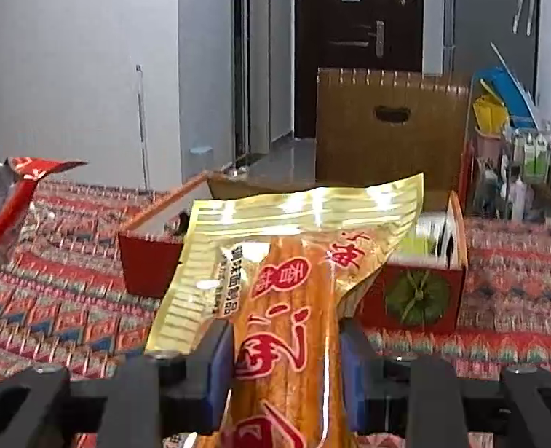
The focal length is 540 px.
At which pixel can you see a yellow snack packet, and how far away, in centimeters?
(283, 306), 14.7 centimeters

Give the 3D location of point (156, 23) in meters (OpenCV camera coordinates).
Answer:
(-0.673, -1.122, 2.863)

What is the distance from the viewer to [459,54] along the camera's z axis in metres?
2.883

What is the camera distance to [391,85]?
1.320 meters

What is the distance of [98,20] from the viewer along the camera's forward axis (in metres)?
2.950

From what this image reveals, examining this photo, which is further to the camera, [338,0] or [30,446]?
[338,0]

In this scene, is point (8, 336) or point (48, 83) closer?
point (8, 336)

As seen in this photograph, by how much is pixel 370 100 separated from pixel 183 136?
1.919m

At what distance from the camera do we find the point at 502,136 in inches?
85.91

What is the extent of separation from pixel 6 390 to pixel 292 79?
16.572ft

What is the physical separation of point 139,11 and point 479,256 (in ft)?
9.055

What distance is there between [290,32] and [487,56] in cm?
236.6

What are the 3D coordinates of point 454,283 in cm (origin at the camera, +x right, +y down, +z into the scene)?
(15.0, 5.0, 43.8)

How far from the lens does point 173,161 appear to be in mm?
3109

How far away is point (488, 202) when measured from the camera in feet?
7.587

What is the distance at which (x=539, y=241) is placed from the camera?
67.1cm

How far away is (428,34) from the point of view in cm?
449.8

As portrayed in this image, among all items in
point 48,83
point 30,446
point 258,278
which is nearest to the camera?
point 30,446
